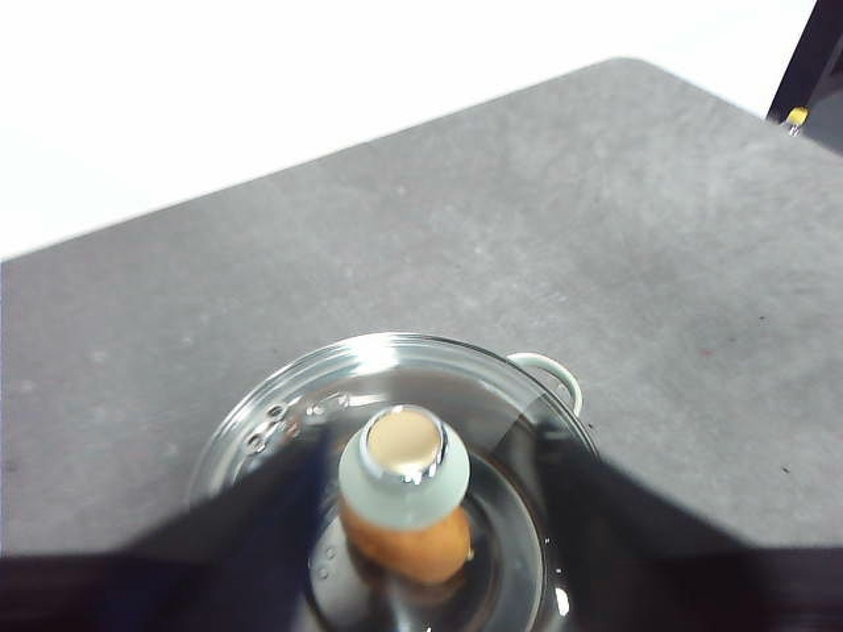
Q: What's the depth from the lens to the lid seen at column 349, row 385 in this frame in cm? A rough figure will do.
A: 41 cm
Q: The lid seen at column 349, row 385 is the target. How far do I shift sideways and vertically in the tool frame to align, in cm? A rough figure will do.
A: left 6 cm, down 11 cm
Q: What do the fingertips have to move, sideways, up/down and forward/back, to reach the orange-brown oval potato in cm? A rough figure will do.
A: left 0 cm, down 20 cm, forward 18 cm
